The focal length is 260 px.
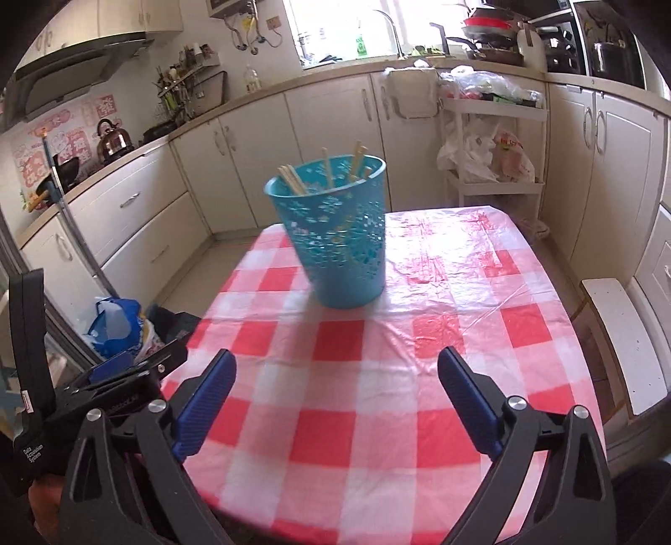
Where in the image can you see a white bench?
(621, 336)

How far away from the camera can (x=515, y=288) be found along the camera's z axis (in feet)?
0.918

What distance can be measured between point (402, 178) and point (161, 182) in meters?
1.246

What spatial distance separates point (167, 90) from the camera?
3.794 feet

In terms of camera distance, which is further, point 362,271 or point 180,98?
point 180,98

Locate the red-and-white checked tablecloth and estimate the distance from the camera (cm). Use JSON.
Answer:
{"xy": [357, 377], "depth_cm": 24.7}

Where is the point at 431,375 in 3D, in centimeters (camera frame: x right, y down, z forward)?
(9.2, 9.2, 22.9)

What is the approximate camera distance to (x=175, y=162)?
1.165 metres

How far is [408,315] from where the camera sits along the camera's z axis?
295mm

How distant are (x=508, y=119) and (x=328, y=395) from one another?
3.582ft

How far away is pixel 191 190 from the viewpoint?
1303mm

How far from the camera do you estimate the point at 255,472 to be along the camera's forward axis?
0.583 feet

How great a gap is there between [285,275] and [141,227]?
112.0cm

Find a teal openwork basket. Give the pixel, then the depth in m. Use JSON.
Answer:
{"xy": [342, 247], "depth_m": 0.257}

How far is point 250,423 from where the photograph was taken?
0.221 meters

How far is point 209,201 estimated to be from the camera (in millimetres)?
1344

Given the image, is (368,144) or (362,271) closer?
(362,271)

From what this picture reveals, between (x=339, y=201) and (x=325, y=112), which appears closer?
(x=339, y=201)

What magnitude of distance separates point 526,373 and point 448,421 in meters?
0.096

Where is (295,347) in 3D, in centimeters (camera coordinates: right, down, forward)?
(-4.9, 7.8, 29.2)
